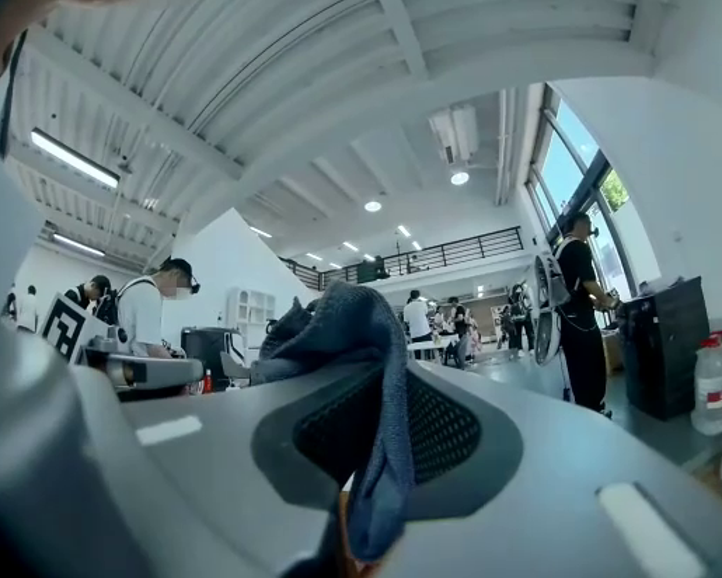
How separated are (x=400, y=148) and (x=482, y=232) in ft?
12.38

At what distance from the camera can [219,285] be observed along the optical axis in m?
3.56

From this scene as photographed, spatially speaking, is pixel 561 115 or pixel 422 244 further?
pixel 422 244

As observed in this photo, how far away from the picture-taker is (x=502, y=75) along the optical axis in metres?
0.74

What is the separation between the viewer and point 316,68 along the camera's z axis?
100.6cm

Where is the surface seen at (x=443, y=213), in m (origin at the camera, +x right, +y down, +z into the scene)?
(2.833, -2.582, 6.608)

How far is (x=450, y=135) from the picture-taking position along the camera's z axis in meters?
3.86

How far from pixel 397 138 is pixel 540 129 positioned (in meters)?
3.60

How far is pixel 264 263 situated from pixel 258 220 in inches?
173.95

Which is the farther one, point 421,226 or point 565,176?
point 421,226

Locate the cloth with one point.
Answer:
(353, 343)

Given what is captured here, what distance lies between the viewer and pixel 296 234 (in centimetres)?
928.9

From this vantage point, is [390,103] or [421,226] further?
[421,226]

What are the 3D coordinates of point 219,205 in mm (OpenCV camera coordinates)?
(-1671, -901, 2163)

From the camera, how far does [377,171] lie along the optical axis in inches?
241.51

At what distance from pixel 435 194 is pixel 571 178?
4.71 m

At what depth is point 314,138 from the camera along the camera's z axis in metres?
1.40

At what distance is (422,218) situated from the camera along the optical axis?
22.903 feet
